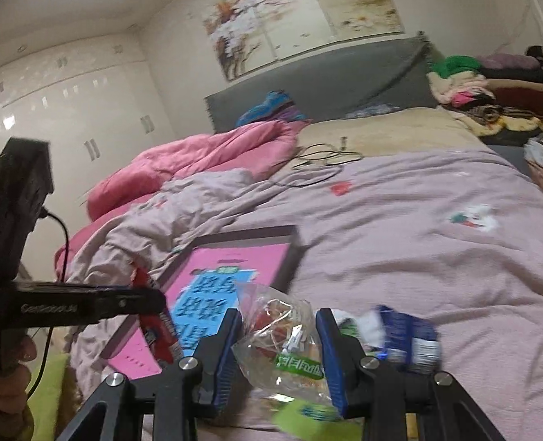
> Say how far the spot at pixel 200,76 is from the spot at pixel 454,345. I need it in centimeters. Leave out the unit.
306.5
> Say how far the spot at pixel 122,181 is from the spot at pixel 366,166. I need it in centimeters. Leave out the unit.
87.1
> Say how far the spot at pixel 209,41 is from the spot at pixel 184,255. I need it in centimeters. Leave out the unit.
274.8
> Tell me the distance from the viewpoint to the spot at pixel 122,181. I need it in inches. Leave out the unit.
33.8
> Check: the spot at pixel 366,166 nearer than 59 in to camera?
Yep.
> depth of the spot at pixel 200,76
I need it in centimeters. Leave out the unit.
245.7
